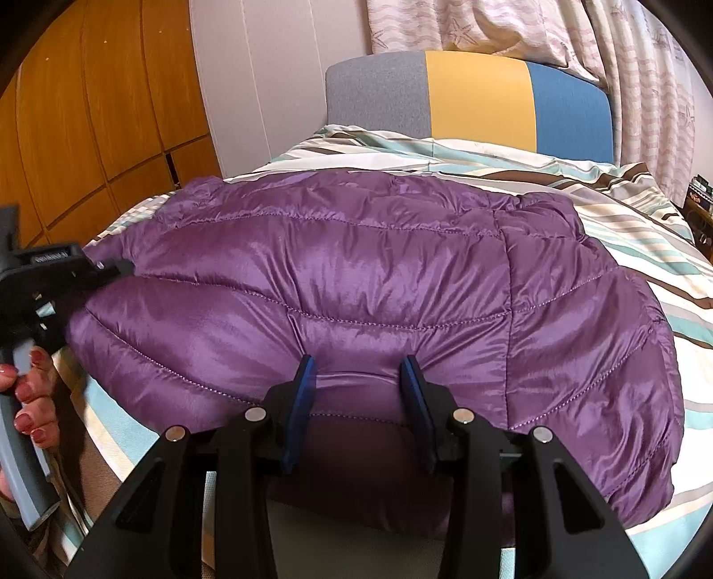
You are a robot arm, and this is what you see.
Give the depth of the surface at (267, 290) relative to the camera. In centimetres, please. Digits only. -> 13.1
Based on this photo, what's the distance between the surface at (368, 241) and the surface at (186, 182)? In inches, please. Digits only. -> 63.8
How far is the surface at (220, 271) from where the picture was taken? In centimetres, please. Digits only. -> 13.4
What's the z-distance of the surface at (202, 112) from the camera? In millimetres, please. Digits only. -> 1204
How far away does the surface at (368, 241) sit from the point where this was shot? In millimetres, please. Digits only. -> 143
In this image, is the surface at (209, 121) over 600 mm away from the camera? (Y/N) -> Y
